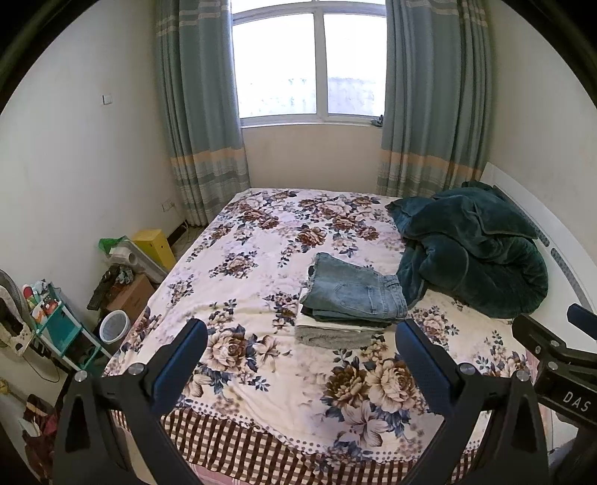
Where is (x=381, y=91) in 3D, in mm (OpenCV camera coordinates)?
(668, -1336, 1440)

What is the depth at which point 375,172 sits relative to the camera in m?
1.708

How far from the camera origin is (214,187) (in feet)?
6.520

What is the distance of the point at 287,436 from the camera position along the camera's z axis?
1.655ft

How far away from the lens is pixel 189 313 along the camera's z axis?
87.0 cm

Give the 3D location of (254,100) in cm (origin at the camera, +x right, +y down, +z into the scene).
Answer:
(-39.7, -134.4, 164.3)

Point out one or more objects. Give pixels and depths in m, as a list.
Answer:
- floral bed cover (242, 290): 0.963 m
- white bin (114, 326): 1.113 m
- crumpled dark green blanket (474, 253): 0.784 m

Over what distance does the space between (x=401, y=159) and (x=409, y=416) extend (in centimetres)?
164.4

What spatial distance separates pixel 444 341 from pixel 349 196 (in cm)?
117.3

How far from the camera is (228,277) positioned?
40.60 inches

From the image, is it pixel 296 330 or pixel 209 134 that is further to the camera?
pixel 209 134

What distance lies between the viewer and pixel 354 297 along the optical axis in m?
0.684

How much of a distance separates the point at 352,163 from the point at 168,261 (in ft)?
5.723

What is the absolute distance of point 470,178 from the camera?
139.9 cm

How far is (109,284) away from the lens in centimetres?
121.5

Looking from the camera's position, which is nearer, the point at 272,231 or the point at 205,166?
the point at 272,231

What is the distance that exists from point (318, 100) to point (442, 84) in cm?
100.7

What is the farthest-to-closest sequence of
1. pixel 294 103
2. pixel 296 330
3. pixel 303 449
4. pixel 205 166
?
pixel 205 166 → pixel 294 103 → pixel 296 330 → pixel 303 449
